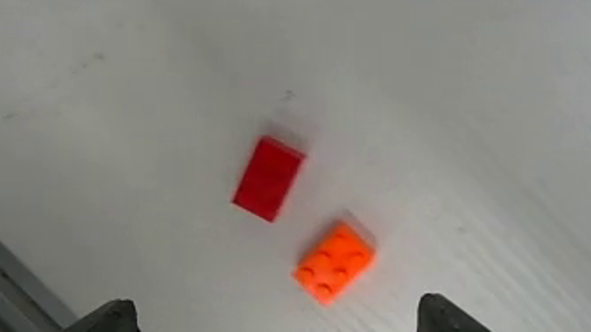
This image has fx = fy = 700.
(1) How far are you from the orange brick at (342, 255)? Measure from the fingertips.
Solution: About 81 millimeters from the orange brick at (342, 255).
